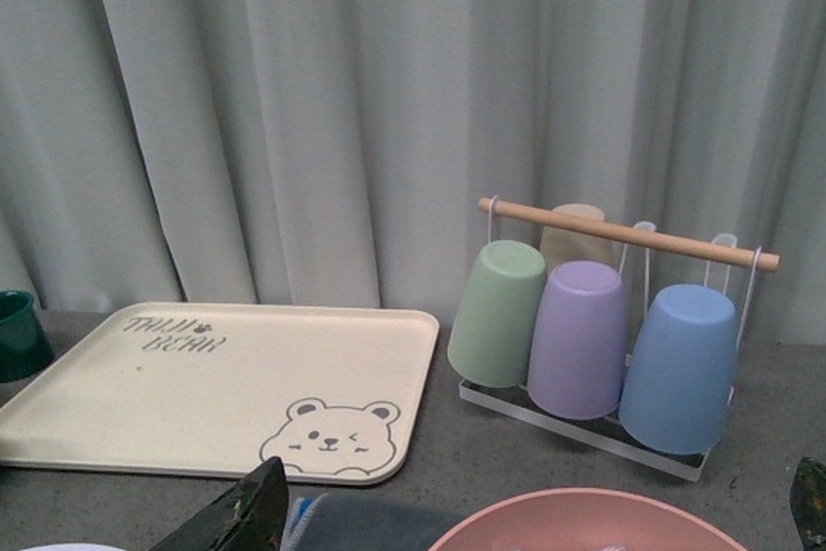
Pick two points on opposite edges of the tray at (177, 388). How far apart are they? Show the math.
Actual size ≈ 38.8 cm
Edge pixels: (31, 384), (418, 399)
Size in the image = √((418 − 31)² + (399 − 384)²) = 387 px
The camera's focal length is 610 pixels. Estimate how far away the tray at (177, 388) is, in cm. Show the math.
Distance from the camera = focal length × actual size ÷ size in the image = 610 × 38.8 ÷ 387 = 61.2 cm
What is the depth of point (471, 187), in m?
0.603
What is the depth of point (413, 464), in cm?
51.2
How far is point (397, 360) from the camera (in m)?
0.633
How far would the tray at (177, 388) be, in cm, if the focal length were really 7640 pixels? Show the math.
Distance from the camera = focal length × actual size ÷ size in the image = 7640 × 38.8 ÷ 387 = 766.0 cm
